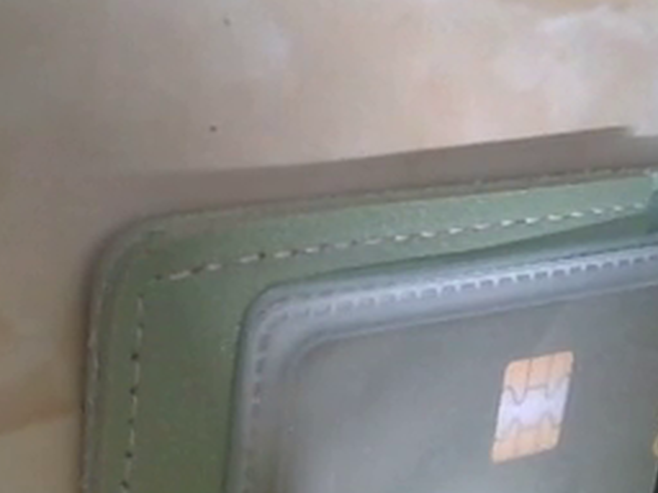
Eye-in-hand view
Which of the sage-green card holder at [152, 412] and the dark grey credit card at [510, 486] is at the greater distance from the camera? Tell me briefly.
The dark grey credit card is further.
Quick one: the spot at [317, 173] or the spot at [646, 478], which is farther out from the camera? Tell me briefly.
The spot at [646, 478] is more distant.
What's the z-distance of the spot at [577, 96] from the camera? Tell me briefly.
Approximately 9.8 centimetres.
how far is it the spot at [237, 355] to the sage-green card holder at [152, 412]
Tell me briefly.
roughly 0.8 centimetres
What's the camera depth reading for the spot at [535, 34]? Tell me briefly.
The camera is 9.1 centimetres from the spot at [535, 34].
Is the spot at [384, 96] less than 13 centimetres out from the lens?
yes
